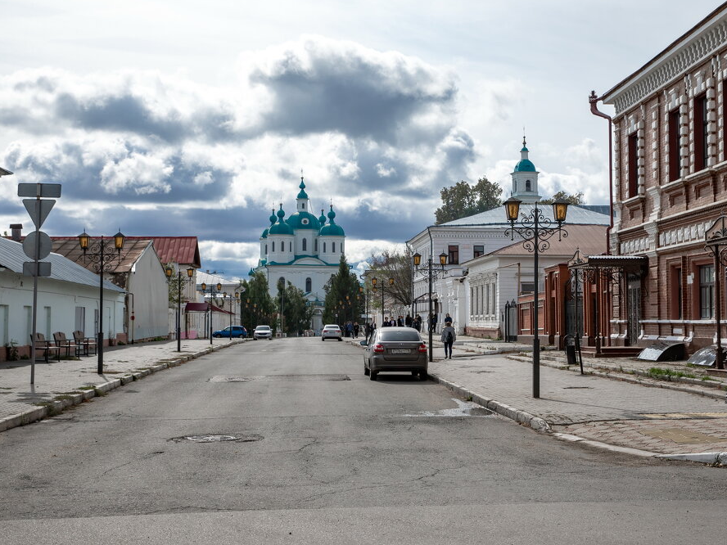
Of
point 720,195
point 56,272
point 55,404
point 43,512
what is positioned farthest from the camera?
point 56,272

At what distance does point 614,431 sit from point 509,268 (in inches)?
1899

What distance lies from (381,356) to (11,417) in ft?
39.4

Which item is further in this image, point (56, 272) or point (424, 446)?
point (56, 272)

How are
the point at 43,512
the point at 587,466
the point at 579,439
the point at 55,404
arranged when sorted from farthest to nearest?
the point at 55,404 > the point at 579,439 > the point at 587,466 > the point at 43,512

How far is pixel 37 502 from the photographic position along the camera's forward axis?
27.2ft

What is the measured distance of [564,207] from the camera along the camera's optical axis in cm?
2172

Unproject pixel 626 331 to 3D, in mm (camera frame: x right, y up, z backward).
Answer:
(8860, -1973, -31496)

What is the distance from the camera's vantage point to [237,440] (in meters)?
12.3

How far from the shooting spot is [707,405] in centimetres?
1568

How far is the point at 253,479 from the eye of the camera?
929cm

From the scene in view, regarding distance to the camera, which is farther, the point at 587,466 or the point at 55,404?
the point at 55,404

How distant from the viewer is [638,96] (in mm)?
30601

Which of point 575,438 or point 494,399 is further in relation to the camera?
point 494,399

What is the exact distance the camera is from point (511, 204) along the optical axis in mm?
19686

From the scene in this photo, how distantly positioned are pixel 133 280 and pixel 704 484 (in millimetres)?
48685

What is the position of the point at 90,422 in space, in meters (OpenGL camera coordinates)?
(-4.17, -2.30, -14.72)

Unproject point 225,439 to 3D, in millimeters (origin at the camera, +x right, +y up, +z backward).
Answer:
(-1788, -2176, -12430)

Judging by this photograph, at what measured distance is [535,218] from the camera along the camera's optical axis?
61.0 ft

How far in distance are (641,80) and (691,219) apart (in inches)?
238

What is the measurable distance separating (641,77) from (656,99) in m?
0.98

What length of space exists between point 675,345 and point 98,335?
15801mm

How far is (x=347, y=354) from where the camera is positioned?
139 feet
